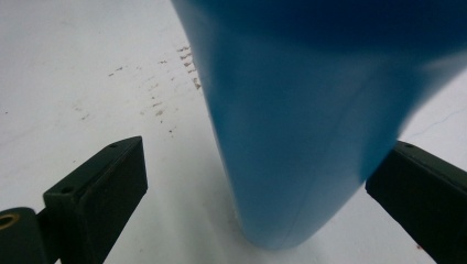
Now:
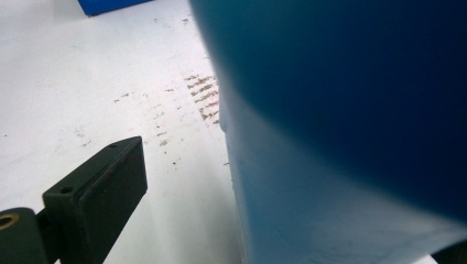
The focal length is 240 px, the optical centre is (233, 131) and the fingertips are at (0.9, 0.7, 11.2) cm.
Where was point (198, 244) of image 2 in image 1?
[196, 203]
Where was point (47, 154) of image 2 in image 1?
[48, 128]
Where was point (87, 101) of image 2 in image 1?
[82, 77]
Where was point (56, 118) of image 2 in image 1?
[53, 94]
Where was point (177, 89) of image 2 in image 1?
[170, 61]
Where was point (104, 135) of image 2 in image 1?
[101, 108]
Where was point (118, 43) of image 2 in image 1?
[108, 17]
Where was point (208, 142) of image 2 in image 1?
[202, 110]
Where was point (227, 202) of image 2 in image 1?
[221, 165]
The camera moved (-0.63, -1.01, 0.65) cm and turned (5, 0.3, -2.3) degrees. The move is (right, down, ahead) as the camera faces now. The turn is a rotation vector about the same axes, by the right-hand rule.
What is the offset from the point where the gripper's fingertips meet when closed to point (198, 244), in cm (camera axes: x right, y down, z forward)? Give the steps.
Same point in image 1: (196, 203)
Lens distortion: small
With the camera's turn undone = (196, 203) rotated by (-5, -0.3, 2.3) degrees = (190, 225)
Disparity in y = 225 - 244 = -19 px
Pixels from centre = 225 - 131 = 94 px
Depth = (focal length · move down - pixels from centre · move ahead) / disparity = (240 · (-1.01) - 94 · 0.65) / (-19) = (-242.4 - 61.1) / (-19) = -303.5 / (-19) = 16.0 cm
Right of the camera = (x - centre x) · depth / focal length = (198 - 233) · 16.0 / 240 = -2.3 cm
Down from the camera = (y - centre y) · depth / focal length = (244 - 131) · 16.0 / 240 = 7.5 cm
Offset = (right, down, depth) - fingertips = (-2.3, 7.5, 16.0) - (0.9, 0.7, 11.2) = (-3.2, 6.8, 4.8) cm
Is that point where the fingertips would close? no
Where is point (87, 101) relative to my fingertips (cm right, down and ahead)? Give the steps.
Same point in image 1: (82, 77)
Lens distortion: small
With the camera's turn undone = (82, 77) rotated by (-5, -0.3, 2.3) degrees = (85, 93)
Disparity in y = 93 - 101 = -8 px, too small to triangulate
Estimated depth ≈ 23.6 cm
Right of the camera = (x - centre x) · depth / focal length = (87 - 233) · 23.6 / 240 = -14.4 cm
Down from the camera = (y - centre y) · depth / focal length = (101 - 131) · 23.6 / 240 = -3.0 cm
Offset = (right, down, depth) - fingertips = (-14.4, -3.0, 23.6) - (0.9, 0.7, 11.2) = (-15.3, -3.7, 12.4) cm
Is that point where the fingertips would close? no
